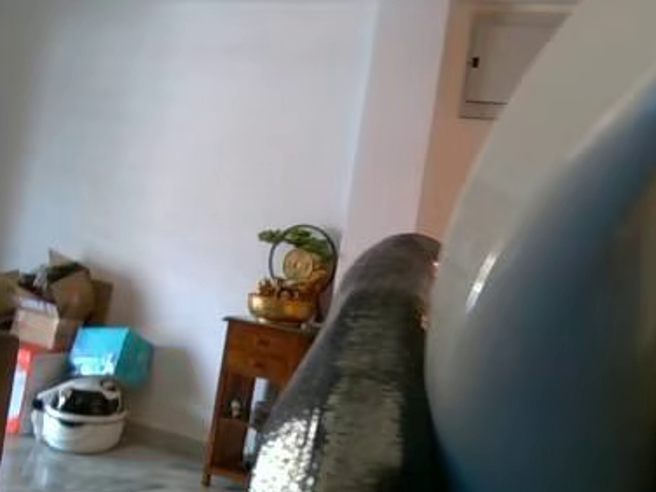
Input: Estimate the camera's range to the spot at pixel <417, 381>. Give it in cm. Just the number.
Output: 6.3
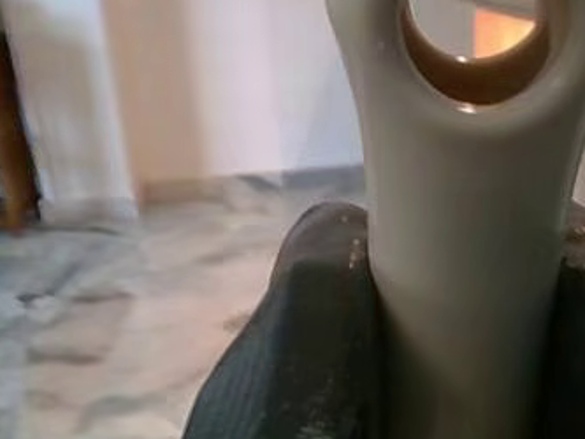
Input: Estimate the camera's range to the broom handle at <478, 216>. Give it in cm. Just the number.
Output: 6.2
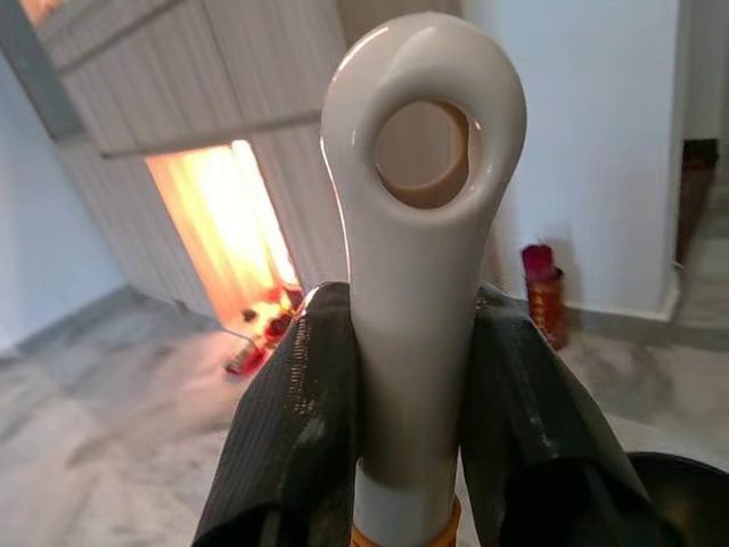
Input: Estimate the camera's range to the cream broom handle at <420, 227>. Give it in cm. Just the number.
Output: 6.4
